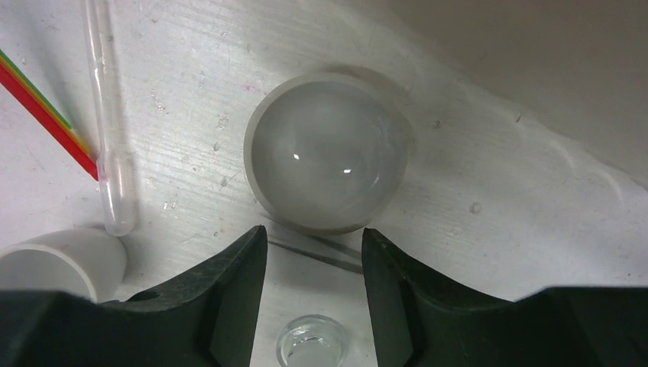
Q: For this image, determine the depth of the point at (47,266). Give it in millimetres. Return JSON.
A: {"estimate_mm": 146}
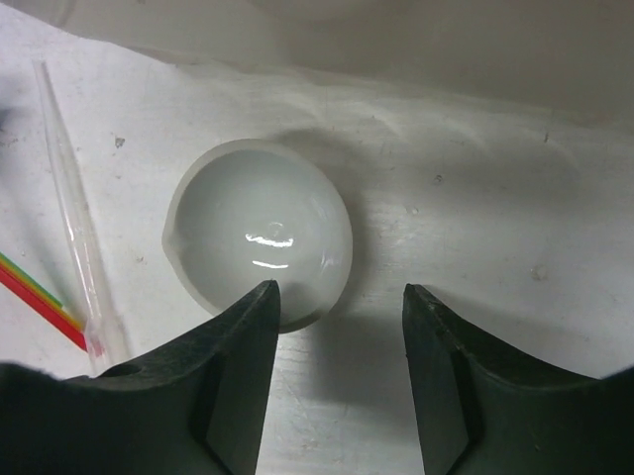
Q: For this image, determine the depth of the point at (391,22). Give it in millimetres. Return JSON.
A: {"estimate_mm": 151}
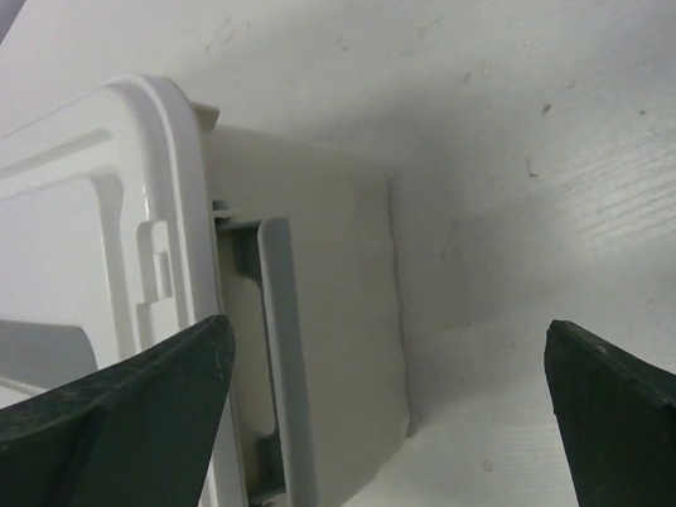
Q: For this image, determine the depth of the point at (447,285). Give it in millimetres. Return JSON.
A: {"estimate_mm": 291}
